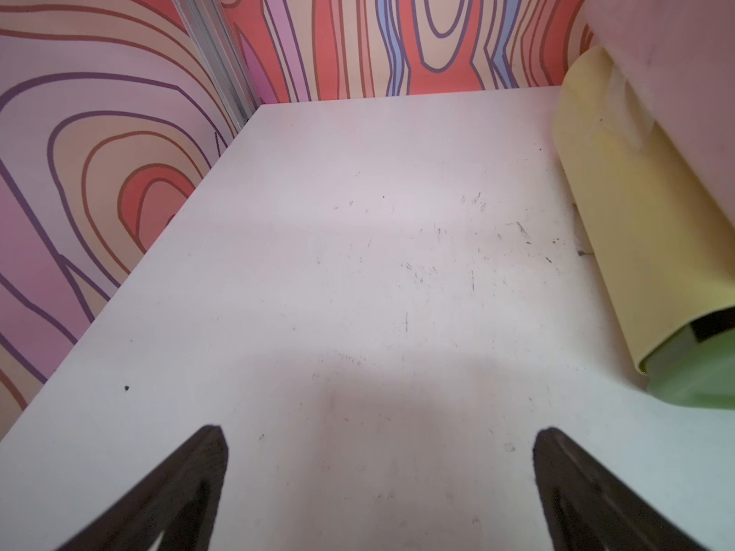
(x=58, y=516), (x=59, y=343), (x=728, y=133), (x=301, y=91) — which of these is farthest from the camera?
(x=301, y=91)

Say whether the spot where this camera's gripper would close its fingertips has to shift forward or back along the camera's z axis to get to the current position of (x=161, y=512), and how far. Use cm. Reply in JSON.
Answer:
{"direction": "back", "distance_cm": 2.3}

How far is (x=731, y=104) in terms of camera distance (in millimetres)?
100

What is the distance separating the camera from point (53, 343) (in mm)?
240

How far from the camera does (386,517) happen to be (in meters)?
0.138

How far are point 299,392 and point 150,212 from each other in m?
0.241

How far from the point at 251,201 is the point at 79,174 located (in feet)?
0.409

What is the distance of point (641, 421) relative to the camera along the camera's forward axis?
0.138m

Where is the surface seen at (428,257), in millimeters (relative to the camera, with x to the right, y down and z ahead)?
(44, -12, 218)

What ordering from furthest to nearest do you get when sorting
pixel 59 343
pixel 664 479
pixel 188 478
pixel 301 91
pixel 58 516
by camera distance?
pixel 301 91, pixel 59 343, pixel 58 516, pixel 664 479, pixel 188 478

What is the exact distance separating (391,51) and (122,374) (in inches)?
15.65

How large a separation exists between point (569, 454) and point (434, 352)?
3.96 inches

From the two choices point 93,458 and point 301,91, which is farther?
point 301,91

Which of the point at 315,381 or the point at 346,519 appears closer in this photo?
the point at 346,519

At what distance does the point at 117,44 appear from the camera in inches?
11.10

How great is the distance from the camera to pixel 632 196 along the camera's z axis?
0.147 meters

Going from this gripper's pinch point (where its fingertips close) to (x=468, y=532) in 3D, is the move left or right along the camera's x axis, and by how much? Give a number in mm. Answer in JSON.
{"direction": "right", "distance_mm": 37}

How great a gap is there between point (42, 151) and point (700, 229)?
1.280 ft

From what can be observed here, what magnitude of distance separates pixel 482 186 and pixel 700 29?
0.145 meters

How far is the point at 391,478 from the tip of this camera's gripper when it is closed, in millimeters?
65

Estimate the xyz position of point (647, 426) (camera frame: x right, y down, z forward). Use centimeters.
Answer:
(13.0, 6.5, 13.6)

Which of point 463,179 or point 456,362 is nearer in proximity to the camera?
point 456,362

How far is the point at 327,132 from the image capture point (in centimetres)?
34.8

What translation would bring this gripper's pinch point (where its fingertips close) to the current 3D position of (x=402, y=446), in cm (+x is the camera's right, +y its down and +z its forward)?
(1.2, 2.9, 5.7)

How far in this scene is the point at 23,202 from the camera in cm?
22.3

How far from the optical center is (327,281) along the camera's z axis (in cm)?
22.2

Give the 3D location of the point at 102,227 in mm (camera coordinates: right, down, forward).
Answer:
(-219, -37, 269)
